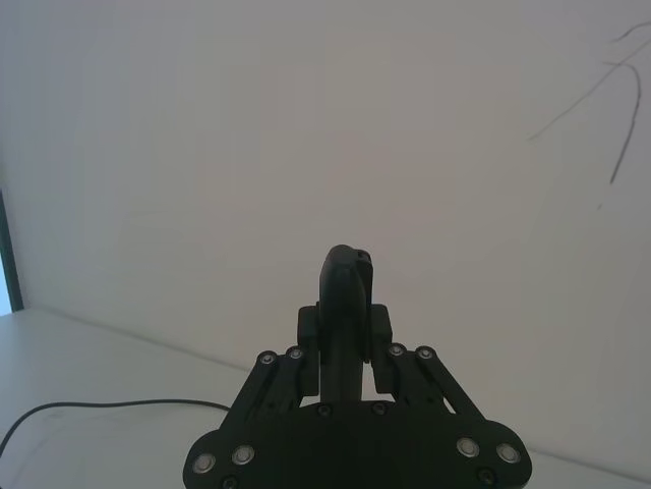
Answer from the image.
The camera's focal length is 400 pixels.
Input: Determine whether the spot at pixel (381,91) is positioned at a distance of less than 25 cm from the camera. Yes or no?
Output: No.
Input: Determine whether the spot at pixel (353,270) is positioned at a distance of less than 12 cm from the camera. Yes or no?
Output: No.
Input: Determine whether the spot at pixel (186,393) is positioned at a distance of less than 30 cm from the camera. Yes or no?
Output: No.
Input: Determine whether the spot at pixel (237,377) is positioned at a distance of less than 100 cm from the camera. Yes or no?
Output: Yes.
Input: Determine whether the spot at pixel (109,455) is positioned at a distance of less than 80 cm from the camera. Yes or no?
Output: Yes.
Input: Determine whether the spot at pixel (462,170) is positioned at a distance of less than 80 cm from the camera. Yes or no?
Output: Yes.
